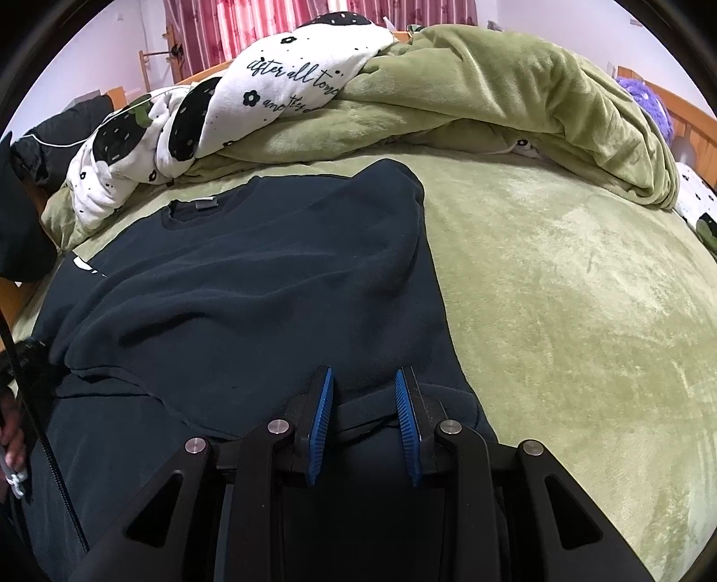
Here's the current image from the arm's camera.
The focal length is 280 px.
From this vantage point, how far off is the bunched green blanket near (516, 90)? I'd estimate 25.5 centimeters.
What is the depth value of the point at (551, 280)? That's 19.6 centimeters.
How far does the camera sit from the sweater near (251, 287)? Maybe 19.8 centimeters.
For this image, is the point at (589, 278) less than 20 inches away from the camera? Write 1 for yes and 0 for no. 1
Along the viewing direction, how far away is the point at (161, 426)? I'd estimate 13.6 centimeters.
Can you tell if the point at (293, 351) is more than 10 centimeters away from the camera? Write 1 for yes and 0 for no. 1
